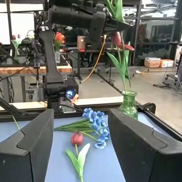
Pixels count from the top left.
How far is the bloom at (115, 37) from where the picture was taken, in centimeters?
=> 46
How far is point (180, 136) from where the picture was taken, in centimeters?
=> 54
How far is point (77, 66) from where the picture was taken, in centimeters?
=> 446
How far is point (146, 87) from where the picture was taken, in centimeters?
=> 392
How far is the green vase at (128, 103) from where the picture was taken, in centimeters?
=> 55
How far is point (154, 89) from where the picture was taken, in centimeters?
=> 378
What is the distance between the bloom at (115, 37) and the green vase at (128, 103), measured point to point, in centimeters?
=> 21
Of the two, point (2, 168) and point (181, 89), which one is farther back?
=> point (181, 89)
